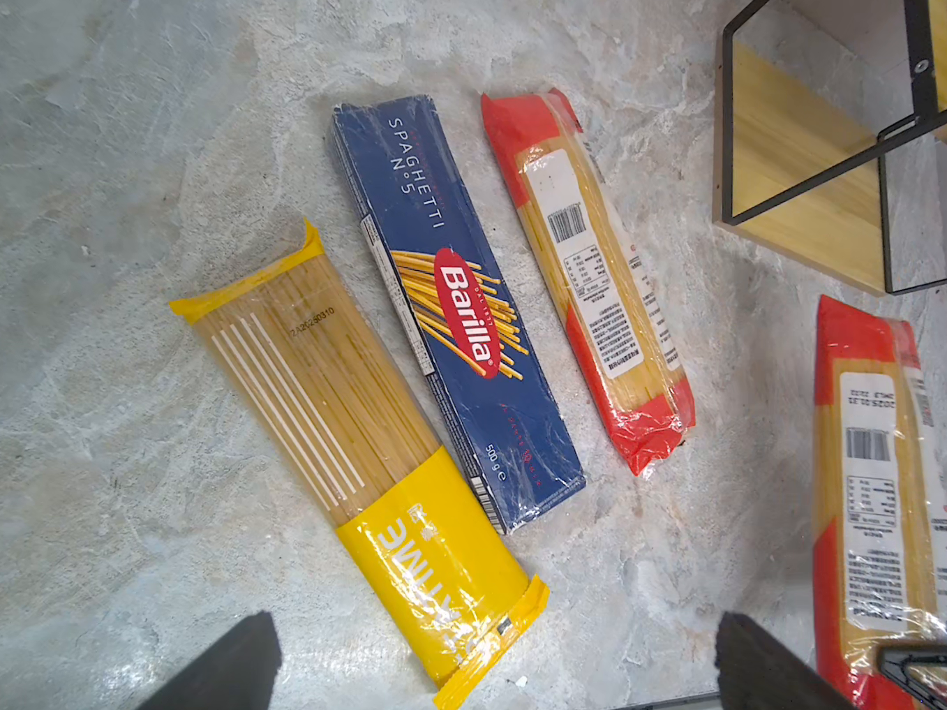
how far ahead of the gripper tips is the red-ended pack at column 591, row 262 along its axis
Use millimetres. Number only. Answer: 298
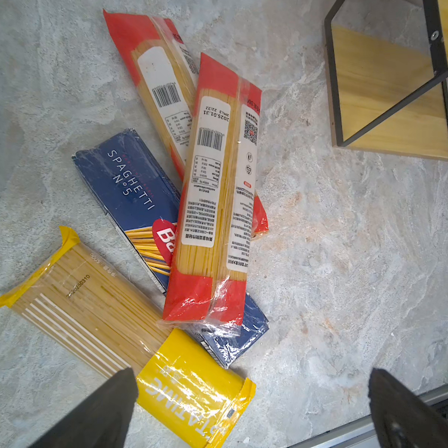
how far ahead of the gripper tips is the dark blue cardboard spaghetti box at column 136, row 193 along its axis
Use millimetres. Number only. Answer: 194
